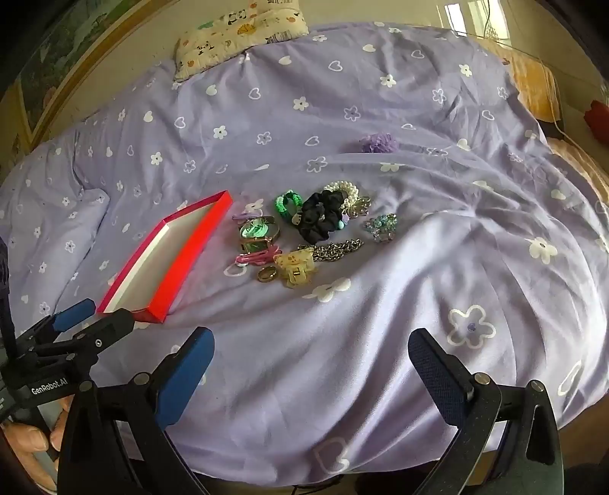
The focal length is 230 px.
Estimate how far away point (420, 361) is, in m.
0.092
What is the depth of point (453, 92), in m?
0.406
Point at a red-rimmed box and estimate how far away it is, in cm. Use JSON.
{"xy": [153, 275], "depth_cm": 35.1}
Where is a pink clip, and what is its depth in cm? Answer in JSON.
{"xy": [259, 258], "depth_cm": 27.4}
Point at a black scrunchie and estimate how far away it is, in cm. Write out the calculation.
Position in the image: (322, 213)
Edge pixels: (301, 211), (339, 221)
Span in pixels = √((339 − 301)² + (221 − 211)²) = 39 px
True span ≈ 4.7 cm
Depth = focal length × true span ÷ span in pixels = 230 × 4.7 ÷ 39 = 27.7 cm
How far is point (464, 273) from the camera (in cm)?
18.2
